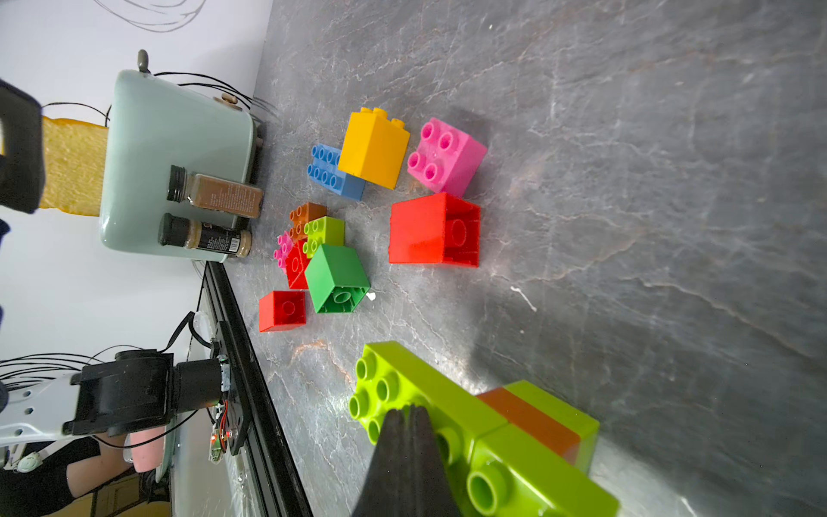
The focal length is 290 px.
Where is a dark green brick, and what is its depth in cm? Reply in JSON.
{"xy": [337, 277], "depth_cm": 20.5}
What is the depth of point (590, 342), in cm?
11.6
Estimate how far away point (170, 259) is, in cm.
61.7
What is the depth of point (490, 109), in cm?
16.0
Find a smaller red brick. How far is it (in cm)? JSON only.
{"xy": [282, 311], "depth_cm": 28.1}
